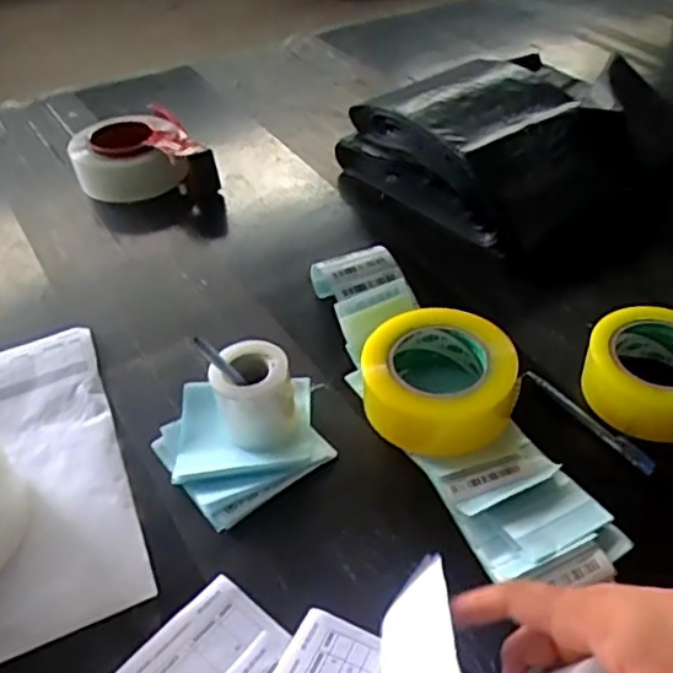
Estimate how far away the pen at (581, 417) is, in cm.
56.8
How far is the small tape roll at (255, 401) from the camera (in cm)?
54.0
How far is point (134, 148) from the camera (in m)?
0.819
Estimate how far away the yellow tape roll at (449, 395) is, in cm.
57.1
